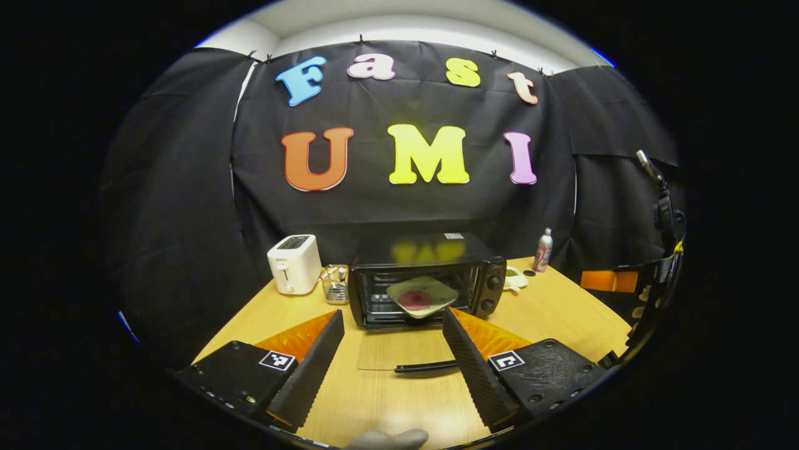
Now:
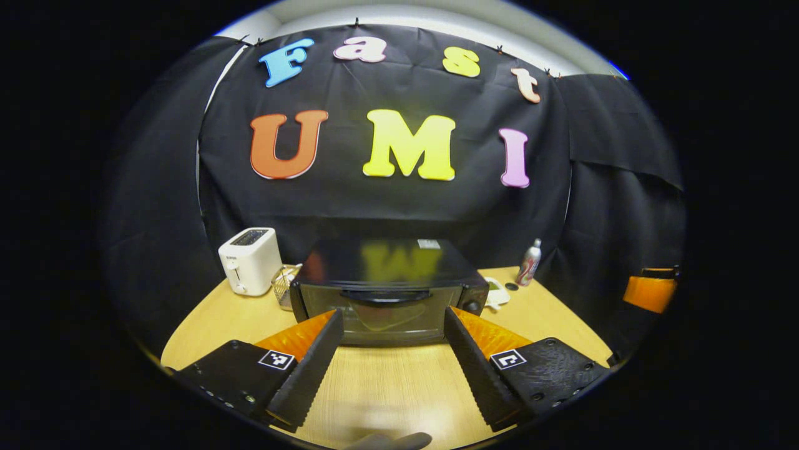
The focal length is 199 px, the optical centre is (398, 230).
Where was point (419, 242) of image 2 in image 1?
[446, 235]
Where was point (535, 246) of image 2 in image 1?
[546, 234]
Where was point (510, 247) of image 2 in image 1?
[525, 239]
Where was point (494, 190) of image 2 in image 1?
[505, 189]
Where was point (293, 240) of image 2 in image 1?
[330, 244]
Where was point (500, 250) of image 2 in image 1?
[517, 243]
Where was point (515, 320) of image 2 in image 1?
[535, 303]
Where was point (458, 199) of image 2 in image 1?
[475, 199]
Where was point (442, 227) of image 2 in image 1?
[463, 224]
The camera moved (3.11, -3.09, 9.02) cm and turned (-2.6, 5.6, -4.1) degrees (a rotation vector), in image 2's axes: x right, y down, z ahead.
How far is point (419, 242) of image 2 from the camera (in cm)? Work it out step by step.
Same point in image 1: (446, 235)
Lens distortion: small
With the camera's turn undone = (446, 235) rotated by (2.6, -5.6, 4.1) degrees = (426, 229)
Parallax in y = 229 - 242 = -13 px
Pixels from centre = 229 - 230 = -1 px
Depth = (focal length · move down - pixels from centre · move ahead) / parallax = (199 · (-3.09) - (-1) · 9.02) / (-13) = (-614.91 - (-9.02)) / (-13) = -605.89 / (-13) = 46.6 cm
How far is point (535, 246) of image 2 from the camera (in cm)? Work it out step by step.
Same point in image 1: (546, 234)
Lens distortion: too large to triangulate
Estimated depth ≈ 51.6 cm
